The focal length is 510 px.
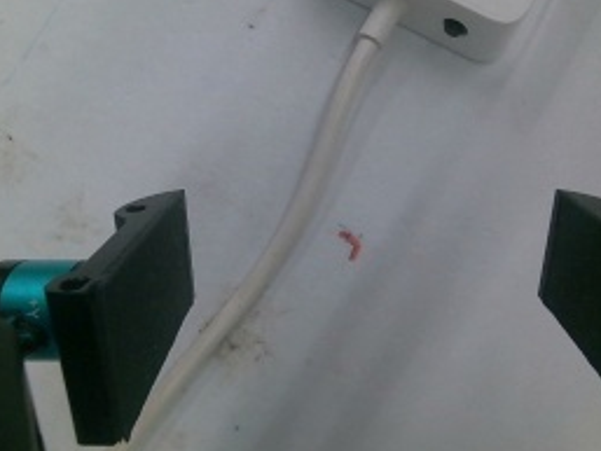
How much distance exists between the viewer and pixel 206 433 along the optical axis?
0.179 m

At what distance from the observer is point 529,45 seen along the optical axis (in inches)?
7.19

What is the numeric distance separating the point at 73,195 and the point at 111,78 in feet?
0.157

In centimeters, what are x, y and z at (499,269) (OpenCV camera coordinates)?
(7.0, 1.6, 17.4)

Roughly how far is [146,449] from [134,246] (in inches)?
4.95

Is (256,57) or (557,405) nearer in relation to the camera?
(557,405)

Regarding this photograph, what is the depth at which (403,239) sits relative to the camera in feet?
0.588

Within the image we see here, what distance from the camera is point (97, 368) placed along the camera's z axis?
76 millimetres

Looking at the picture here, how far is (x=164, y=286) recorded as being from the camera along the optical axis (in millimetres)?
96

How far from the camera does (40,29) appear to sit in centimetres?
20.6

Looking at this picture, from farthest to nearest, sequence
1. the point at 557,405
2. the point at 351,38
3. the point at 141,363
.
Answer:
the point at 351,38 > the point at 557,405 > the point at 141,363

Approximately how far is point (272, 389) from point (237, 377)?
0.013 meters

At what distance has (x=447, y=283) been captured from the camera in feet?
0.576

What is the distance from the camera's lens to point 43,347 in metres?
0.080

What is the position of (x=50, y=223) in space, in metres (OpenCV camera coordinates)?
(-0.095, -0.001, 0.196)

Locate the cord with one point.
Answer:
[295,227]

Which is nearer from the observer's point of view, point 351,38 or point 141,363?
point 141,363
